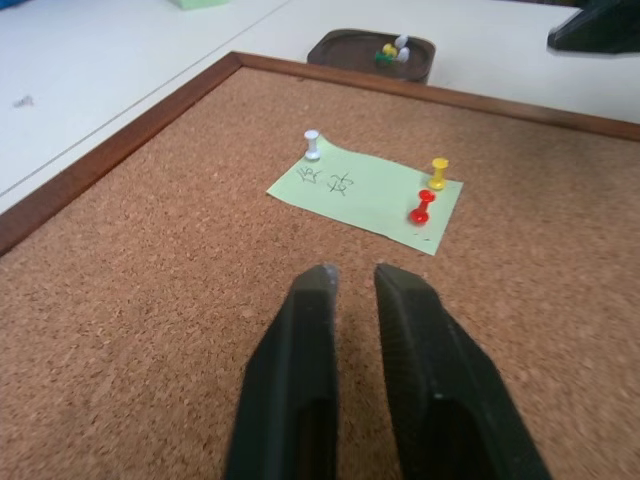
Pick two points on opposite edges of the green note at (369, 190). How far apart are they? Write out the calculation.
True span: about 7.4 cm
Edges: (295, 164), (448, 219)
Span in the image = sqrt((448 - 295)^2 + (219 - 164)^2) = 163 px
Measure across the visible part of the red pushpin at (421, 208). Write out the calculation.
True span: about 1.4 cm
Edges: (415, 223), (430, 191)
Span in the image = sqrt((430 - 415)^2 + (223 - 191)^2) = 35 px
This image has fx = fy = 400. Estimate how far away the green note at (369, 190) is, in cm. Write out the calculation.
Depth = focal length * true span / span in the image = 400 * 7.4 / 163 = 18.2 cm
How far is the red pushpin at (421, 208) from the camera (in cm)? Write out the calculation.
Depth = focal length * true span / span in the image = 400 * 1.4 / 35 = 16.0 cm
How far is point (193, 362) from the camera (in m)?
0.116
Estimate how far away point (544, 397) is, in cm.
11.1
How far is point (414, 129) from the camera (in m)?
0.214
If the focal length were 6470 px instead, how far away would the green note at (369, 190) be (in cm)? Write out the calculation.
Depth = focal length * true span / span in the image = 6470 * 7.4 / 163 = 293.7 cm
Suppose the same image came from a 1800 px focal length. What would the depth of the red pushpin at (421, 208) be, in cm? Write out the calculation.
Depth = focal length * true span / span in the image = 1800 * 1.4 / 35 = 72.0 cm
